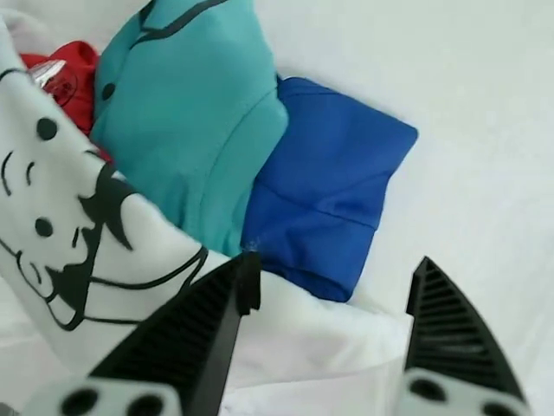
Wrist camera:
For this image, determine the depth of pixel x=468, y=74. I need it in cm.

approximately 20.7cm

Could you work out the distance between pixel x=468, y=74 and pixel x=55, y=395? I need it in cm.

approximately 22.3cm

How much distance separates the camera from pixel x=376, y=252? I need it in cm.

approximately 22.9cm

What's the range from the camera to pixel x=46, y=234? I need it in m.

approximately 0.169m

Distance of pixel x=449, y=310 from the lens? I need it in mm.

approximately 98mm

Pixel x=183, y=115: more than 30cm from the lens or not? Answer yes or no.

no

